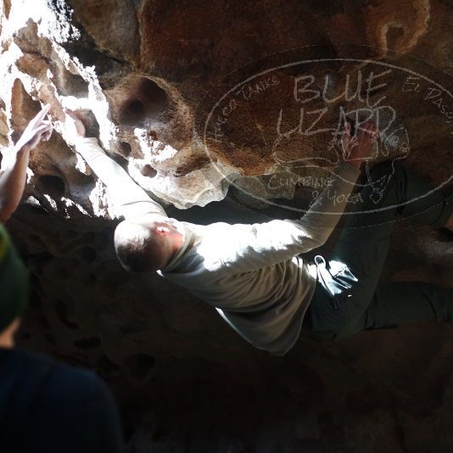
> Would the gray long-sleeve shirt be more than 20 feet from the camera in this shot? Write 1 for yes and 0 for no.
0
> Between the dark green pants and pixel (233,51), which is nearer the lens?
pixel (233,51)
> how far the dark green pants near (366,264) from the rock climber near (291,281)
0.8 feet
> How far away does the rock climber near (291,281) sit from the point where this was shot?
10.0 feet
